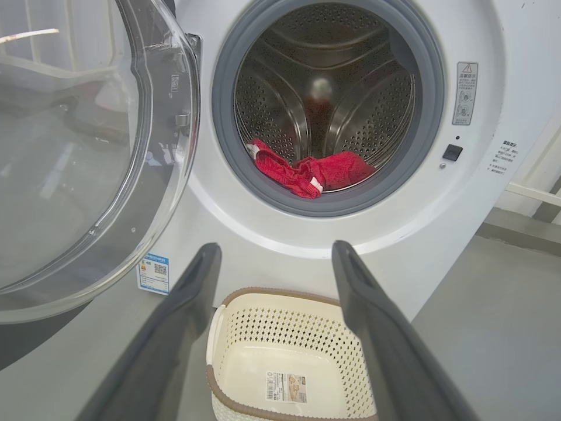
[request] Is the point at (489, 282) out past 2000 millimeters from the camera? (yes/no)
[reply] No
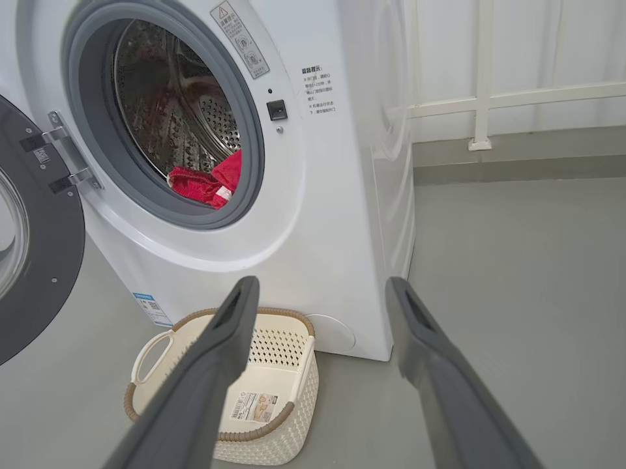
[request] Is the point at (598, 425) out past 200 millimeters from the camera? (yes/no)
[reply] Yes
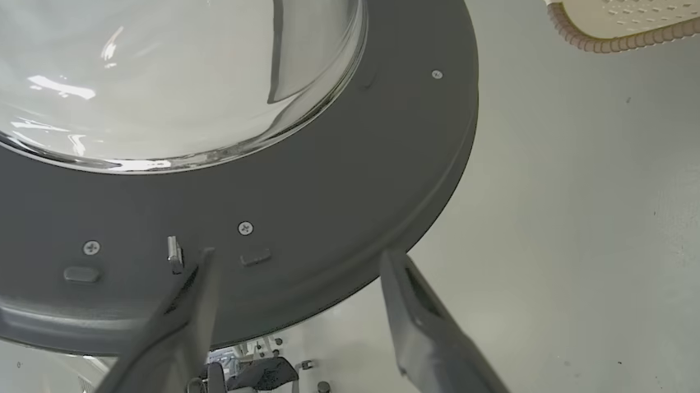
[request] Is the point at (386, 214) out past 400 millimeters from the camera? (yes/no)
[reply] No
